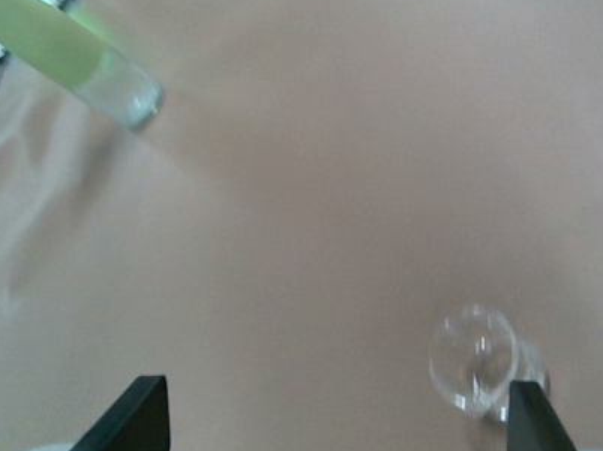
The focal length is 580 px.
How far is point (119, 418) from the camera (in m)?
0.124
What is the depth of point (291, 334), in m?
0.432
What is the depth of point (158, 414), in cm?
14.3
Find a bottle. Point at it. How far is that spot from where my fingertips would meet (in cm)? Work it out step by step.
Where the fingertips would meet: at (343, 391), depth ≈ 16.4 cm
Bottle: at (39, 35), depth ≈ 59.9 cm
Forward = object depth - fingertip depth = 59.9 - 16.4 = 43.5 cm
Right of the fingertips ≈ -34.5 cm
Down from the fingertips ≈ -21.2 cm
Total distance = √(forward² + right² + down²) = √(43.5² + (-34.5)² + (-21.2)²) = 59.4 cm
